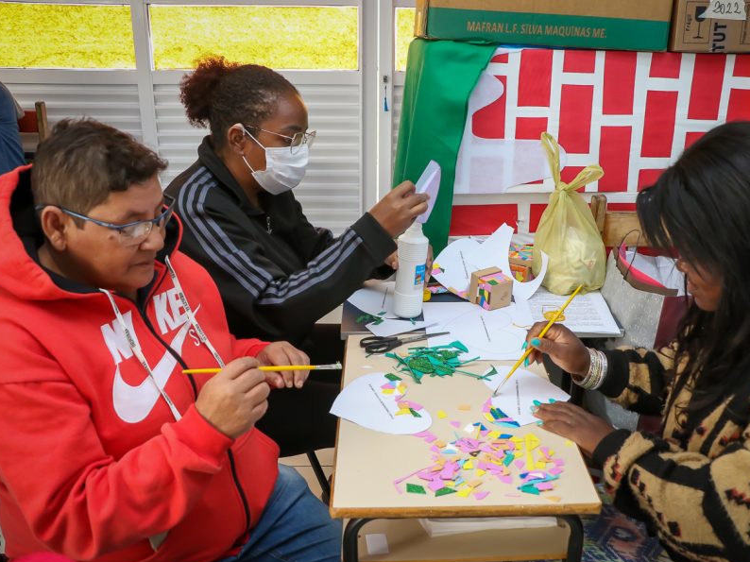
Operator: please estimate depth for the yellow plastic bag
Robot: 1.77m.
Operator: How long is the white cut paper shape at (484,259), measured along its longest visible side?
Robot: 0.22m.
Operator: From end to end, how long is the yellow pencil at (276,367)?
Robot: 0.21m.
